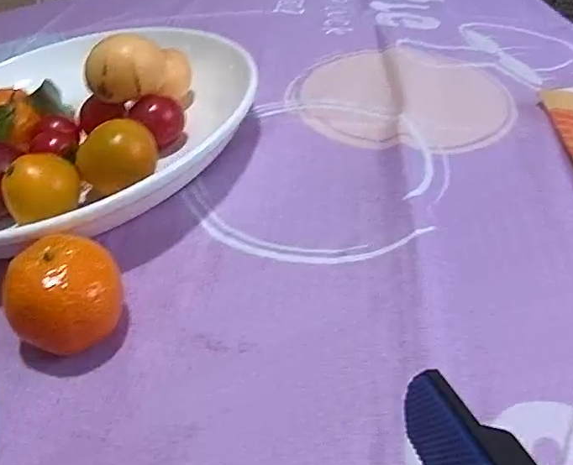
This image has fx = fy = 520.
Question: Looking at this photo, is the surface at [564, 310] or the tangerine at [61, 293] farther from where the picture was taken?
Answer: surface at [564, 310]

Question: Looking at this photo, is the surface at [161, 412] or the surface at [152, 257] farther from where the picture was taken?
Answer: surface at [152, 257]

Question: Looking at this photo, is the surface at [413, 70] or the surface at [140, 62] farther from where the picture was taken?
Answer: surface at [413, 70]

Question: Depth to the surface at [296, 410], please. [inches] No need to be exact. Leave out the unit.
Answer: 7

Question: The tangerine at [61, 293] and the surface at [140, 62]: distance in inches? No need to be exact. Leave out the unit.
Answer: 6

